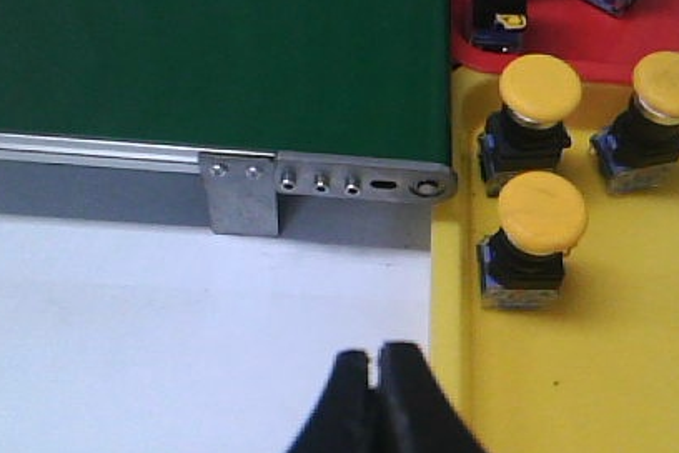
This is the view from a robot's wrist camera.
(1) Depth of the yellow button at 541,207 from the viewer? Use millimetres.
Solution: 339
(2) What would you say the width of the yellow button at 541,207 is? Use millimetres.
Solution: 36
